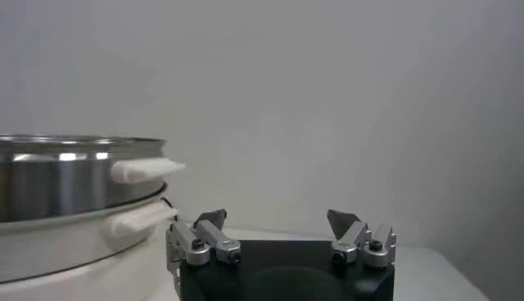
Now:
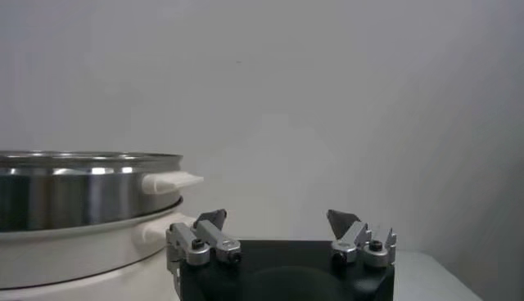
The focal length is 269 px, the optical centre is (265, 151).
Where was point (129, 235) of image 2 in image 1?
[99, 227]
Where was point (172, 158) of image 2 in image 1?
[153, 143]
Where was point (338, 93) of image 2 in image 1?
[341, 79]
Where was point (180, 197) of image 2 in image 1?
[163, 186]
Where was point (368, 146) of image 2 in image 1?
[372, 136]
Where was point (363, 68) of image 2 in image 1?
[369, 51]
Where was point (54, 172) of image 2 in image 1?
[14, 159]
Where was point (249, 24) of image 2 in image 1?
out of view
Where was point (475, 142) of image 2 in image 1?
[488, 133]
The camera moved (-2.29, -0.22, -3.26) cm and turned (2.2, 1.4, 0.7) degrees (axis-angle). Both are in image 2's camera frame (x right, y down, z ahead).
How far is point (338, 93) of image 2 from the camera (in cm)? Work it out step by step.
Same point in image 1: (341, 79)
Lens distortion: small
Without the rotation = (341, 79) rotated by (-2.2, -1.4, -0.7) degrees = (332, 90)
Shift in x = 332 − 338 = -6 px, too small to triangulate
Estimated depth ≈ 67.2 cm
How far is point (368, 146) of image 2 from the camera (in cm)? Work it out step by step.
Same point in image 1: (372, 136)
Lens distortion: small
Without the rotation = (372, 136) rotated by (-2.2, -1.4, -0.7) degrees = (364, 145)
Shift in x = 364 − 368 = -4 px, too small to triangulate
Estimated depth ≈ 66.8 cm
